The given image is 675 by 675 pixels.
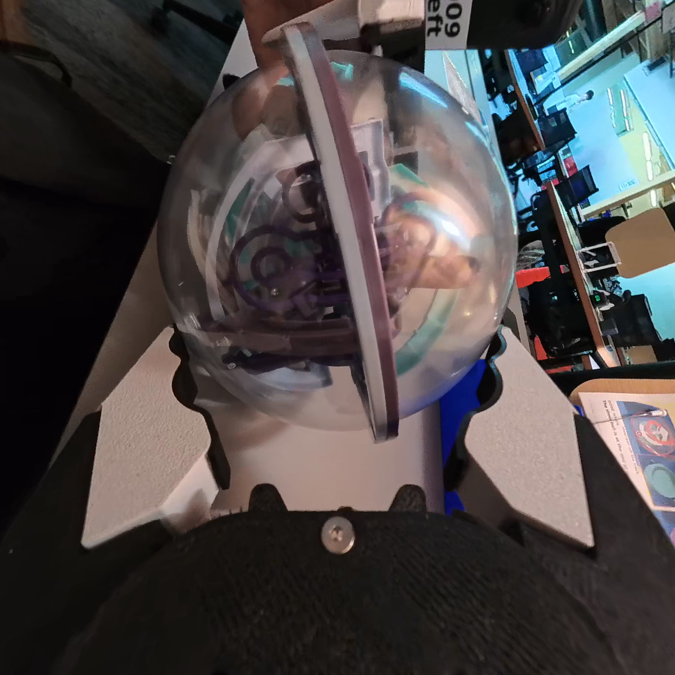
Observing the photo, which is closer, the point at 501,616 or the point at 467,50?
the point at 501,616

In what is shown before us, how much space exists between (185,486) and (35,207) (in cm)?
24.5

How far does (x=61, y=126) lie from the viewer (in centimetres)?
20.4

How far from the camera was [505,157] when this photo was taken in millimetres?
3182

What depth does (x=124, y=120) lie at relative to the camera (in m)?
0.883

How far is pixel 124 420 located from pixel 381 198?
92mm

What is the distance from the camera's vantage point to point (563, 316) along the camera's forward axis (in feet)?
5.343

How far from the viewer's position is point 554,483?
0.061 m

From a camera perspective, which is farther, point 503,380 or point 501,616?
point 503,380

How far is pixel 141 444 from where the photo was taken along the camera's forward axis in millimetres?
69

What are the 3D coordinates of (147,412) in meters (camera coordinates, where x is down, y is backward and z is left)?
(0.021, -0.077, 0.052)

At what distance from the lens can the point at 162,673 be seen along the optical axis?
0.119 ft

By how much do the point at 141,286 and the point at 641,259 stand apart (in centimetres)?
216.7

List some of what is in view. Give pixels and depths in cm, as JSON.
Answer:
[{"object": "instruction sheet", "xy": [639, 449], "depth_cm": 36.7}]

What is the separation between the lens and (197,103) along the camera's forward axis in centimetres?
108.5

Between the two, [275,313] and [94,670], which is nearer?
[94,670]

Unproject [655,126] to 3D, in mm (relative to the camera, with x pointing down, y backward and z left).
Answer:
(-3551, -4755, -5334)

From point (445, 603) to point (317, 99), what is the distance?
105mm
